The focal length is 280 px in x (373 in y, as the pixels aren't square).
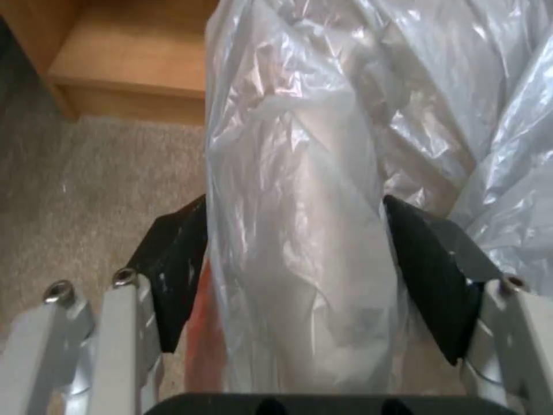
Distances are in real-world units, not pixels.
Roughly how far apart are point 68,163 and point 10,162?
0.080 meters

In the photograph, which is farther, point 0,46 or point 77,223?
point 0,46

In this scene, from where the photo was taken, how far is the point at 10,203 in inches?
14.63

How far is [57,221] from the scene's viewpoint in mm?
366

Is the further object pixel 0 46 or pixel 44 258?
pixel 0 46

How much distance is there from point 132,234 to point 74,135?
0.161 meters

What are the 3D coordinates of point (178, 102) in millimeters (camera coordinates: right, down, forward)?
(-137, -108, 394)

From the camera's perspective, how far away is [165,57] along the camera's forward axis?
15.31 inches

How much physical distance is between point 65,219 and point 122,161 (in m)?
0.092

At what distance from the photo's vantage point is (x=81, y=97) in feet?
1.312

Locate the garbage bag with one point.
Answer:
[299,219]

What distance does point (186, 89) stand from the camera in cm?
37.2

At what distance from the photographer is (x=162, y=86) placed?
372 mm

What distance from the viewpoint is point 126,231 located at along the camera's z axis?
0.367 meters

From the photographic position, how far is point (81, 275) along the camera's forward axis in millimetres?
343

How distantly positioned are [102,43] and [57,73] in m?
0.065

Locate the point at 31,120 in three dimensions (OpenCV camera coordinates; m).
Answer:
(-0.369, -0.095, 0.416)
